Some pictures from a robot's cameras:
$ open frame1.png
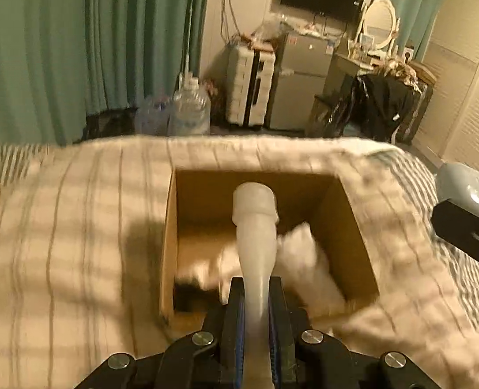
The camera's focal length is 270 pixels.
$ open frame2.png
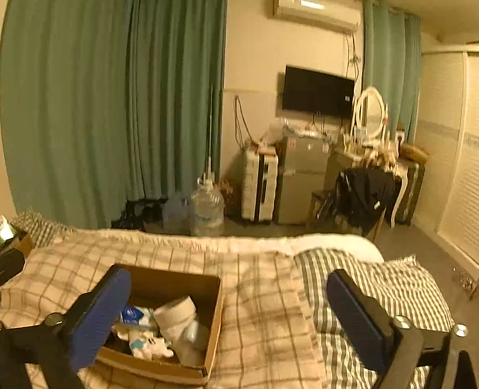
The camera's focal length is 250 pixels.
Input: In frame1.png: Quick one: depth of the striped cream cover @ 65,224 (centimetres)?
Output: The depth is 29.0cm.
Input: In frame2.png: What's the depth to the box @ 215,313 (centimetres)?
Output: It's roughly 36.3cm from the lens.
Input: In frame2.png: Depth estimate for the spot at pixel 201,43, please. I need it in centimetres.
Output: Close to 200.3cm.
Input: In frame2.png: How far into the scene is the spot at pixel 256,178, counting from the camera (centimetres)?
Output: 201.5cm or so.
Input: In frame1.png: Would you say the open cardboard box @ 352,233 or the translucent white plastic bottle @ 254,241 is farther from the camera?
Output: I think the open cardboard box.
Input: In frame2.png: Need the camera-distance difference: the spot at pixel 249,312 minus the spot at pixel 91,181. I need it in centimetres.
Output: Just about -108.5cm.
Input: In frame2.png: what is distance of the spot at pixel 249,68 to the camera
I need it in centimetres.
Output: Estimated at 209.4cm.
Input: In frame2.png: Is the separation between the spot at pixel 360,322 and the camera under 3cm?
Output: nope
